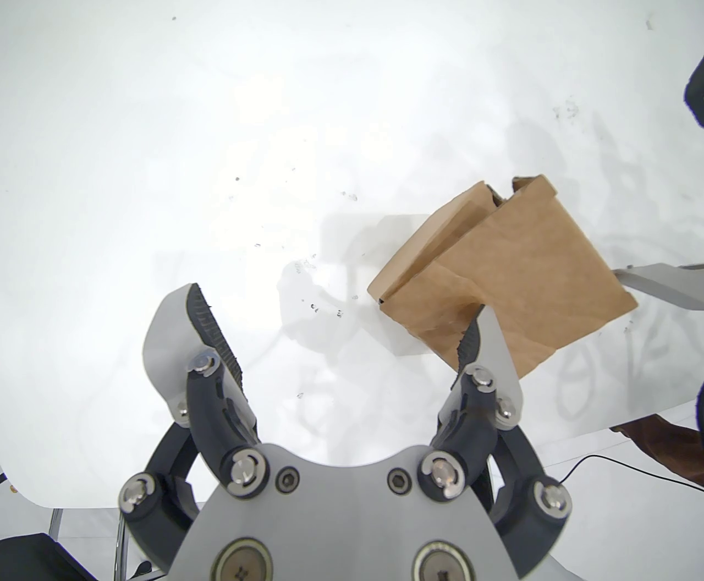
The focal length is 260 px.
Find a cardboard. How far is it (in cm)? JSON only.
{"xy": [519, 255], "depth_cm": 10.9}
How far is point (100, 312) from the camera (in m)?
0.211
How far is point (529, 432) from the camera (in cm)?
22.7
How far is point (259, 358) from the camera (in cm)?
21.7
